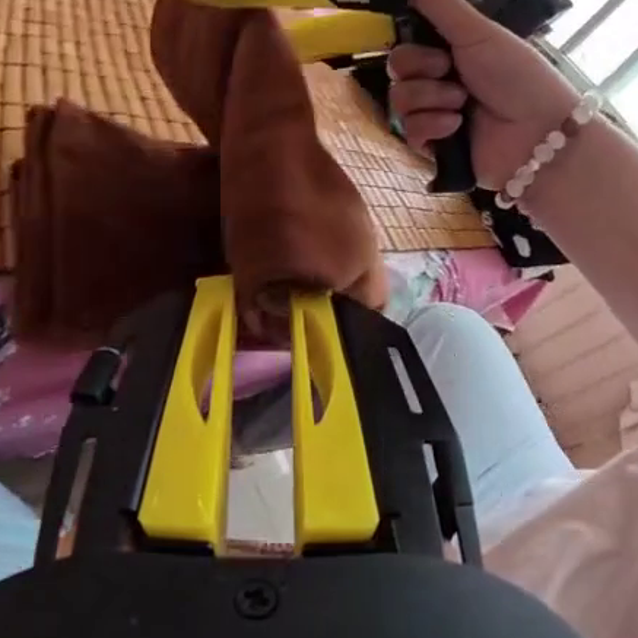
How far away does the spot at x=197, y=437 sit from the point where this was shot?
Looks like 7.5 centimetres.
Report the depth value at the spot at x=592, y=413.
Around 171.9 centimetres.
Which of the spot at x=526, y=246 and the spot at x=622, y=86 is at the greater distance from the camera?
It would be the spot at x=622, y=86.
